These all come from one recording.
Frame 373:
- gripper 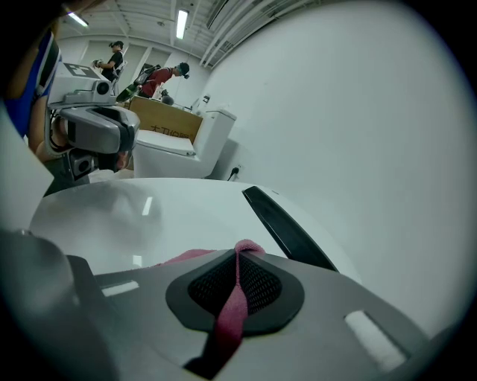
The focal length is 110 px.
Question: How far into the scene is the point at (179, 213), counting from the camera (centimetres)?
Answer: 14.7 centimeters

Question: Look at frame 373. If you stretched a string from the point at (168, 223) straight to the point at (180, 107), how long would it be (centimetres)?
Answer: 126.6 centimeters

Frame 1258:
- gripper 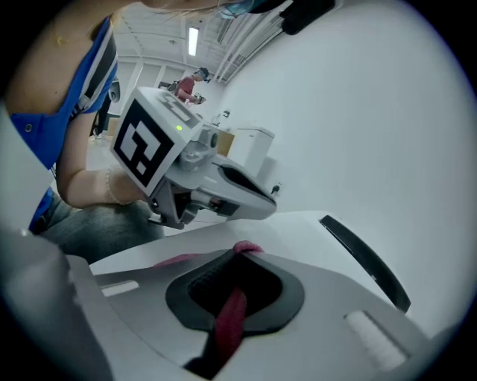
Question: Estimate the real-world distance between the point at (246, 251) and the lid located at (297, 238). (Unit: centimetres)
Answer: 12.4 centimeters

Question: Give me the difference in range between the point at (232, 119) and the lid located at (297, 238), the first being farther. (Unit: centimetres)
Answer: 149.6 centimeters

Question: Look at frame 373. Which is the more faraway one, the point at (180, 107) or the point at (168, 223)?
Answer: the point at (180, 107)

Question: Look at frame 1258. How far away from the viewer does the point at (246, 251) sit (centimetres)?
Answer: 9.9 centimeters

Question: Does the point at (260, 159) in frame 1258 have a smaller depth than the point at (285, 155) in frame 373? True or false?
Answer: false

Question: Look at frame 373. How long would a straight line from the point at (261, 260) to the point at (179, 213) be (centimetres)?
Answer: 12.3 centimeters

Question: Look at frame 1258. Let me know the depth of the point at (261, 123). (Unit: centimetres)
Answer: 93.3 centimeters

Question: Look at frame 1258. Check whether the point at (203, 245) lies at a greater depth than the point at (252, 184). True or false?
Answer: false

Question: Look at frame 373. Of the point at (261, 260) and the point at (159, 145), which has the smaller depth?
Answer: the point at (261, 260)

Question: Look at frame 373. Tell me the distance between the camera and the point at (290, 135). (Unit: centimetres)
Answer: 44.6 centimeters

